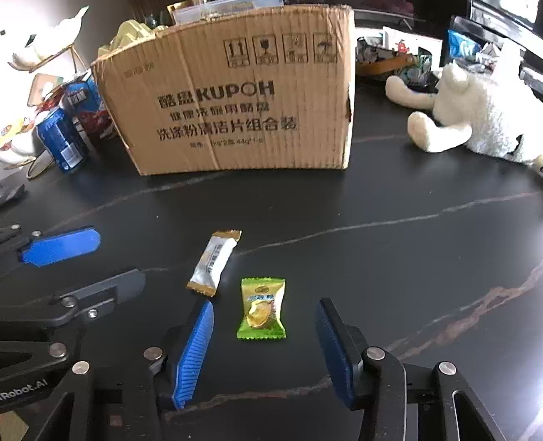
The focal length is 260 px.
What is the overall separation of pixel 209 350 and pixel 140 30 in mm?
542

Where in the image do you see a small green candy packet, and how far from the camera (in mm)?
[262,309], 157 mm

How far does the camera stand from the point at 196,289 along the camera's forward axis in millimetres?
180

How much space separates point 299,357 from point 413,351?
7.8 centimetres

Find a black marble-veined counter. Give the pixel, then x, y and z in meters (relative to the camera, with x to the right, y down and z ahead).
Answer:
(406, 248), at (0.108, 0.021, 0.185)

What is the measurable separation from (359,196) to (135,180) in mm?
255

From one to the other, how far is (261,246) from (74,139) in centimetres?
36.8

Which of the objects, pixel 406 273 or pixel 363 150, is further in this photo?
pixel 363 150

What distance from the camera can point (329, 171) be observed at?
247 mm

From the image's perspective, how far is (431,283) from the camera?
0.536 feet

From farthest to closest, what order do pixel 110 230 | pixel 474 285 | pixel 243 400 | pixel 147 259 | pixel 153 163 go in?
pixel 153 163, pixel 110 230, pixel 147 259, pixel 474 285, pixel 243 400

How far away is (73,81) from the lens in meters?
0.272

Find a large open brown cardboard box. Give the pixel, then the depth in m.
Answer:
[235, 98], 0.192 m

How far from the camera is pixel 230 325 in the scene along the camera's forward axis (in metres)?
0.164

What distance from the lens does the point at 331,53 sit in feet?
0.501

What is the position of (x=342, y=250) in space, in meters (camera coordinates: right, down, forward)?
(0.055, 0.022, 0.191)

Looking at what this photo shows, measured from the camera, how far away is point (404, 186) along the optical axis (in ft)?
0.743

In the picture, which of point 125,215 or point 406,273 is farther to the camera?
point 125,215

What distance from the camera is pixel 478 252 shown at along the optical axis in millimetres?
171

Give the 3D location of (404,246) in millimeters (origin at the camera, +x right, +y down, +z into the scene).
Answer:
(107, 20, 186)

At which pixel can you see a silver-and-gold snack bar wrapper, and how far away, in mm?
(214, 263), 185 mm
